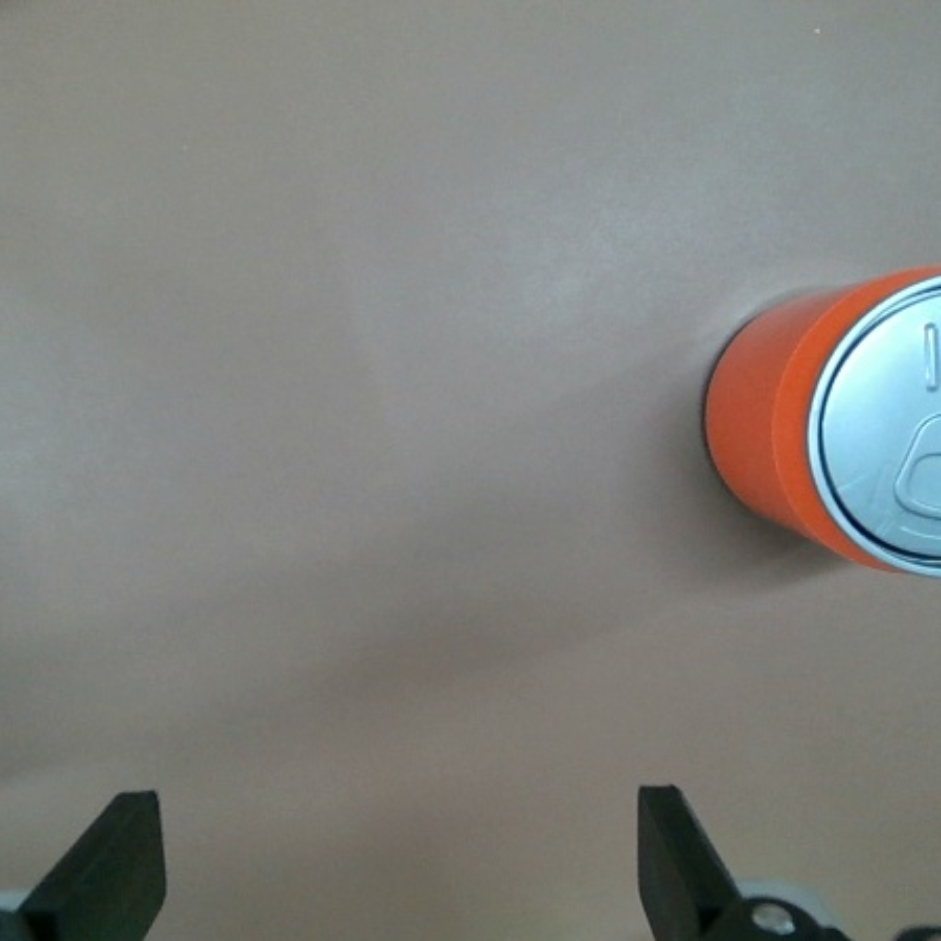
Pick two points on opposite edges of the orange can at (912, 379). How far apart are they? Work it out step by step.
Real size ≈ 16.3 cm
Edge pixels: (912, 270), (912, 571)
Size in the image = 571 - 270 = 301 px
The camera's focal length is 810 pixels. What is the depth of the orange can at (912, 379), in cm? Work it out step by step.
Depth = focal length × real size / size in the image = 810 × 16.3 / 301 = 43.9 cm
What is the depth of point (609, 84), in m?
0.601
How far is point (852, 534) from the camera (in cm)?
44.3
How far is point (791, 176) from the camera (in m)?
0.602
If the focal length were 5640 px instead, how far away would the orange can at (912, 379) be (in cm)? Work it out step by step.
Depth = focal length × real size / size in the image = 5640 × 16.3 / 301 = 305.4 cm
